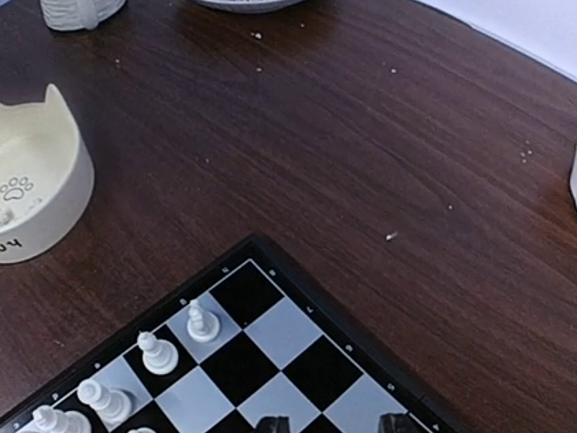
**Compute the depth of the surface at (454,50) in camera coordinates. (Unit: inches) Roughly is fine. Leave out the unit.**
17

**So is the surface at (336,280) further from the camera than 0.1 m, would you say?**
Yes

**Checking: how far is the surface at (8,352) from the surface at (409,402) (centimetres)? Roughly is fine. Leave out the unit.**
25

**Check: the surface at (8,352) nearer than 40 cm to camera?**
Yes

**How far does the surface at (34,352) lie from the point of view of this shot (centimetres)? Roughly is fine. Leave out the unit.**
26

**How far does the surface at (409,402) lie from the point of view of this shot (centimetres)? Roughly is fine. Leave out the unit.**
23

